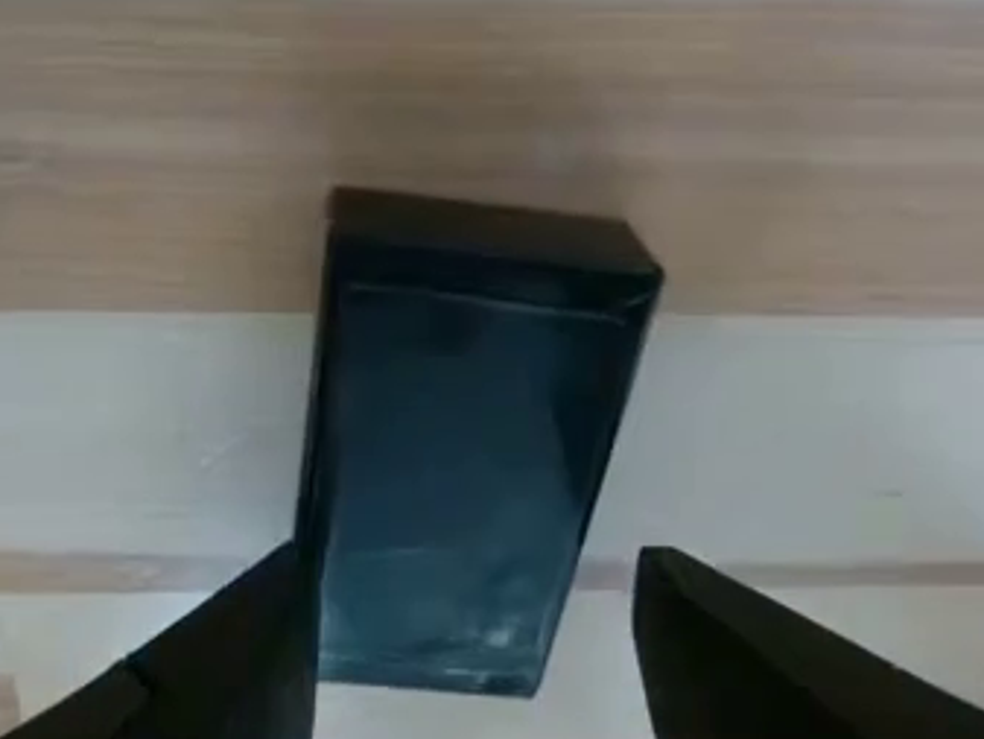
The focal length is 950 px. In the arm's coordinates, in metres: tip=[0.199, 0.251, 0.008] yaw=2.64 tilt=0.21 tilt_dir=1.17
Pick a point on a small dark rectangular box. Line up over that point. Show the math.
Small dark rectangular box: at (474, 433)
Where the gripper would land: (478, 565)
Offset right in the picture ~ -0.002 m
Offset up in the picture ~ 0.017 m
Picture right, in the arm's axes = (cos(yaw), sin(yaw)) = (cos(2.64), sin(2.64)) = (-0.877, 0.481)
Picture up, in the arm's axes = (-sin(yaw), cos(yaw)) = (-0.481, -0.877)
Move = offset right * picture right + offset up * picture up = -0.002 * (-0.877, 0.481) + 0.017 * (-0.481, -0.877) = (-0.006, -0.016) m
New position = tip + move = (0.199, 0.251) + (-0.006, -0.016) = (0.193, 0.235) m
Distance to move = sqrt((-0.006)**2 + (-0.016)**2) = 0.017 m
Lined up before moving (within 0.02 m)? 0.017 < 0.02, so yes
